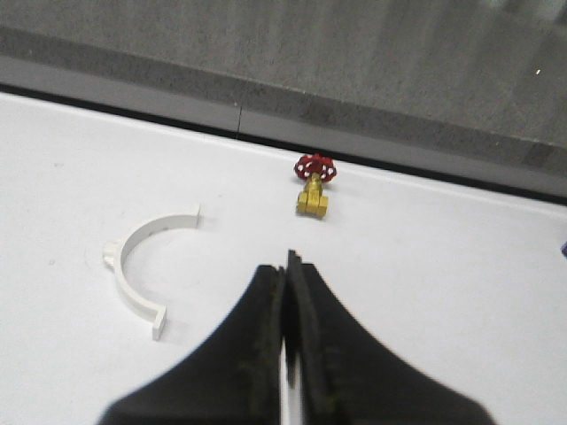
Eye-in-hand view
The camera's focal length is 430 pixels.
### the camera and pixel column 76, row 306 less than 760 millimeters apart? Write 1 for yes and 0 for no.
1

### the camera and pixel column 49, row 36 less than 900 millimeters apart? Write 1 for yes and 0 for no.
1

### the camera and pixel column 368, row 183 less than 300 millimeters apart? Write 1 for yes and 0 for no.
0

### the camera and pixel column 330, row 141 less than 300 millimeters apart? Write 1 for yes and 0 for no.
0

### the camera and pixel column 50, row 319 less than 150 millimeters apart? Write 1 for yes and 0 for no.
0

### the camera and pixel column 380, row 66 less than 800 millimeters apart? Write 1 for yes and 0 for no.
1

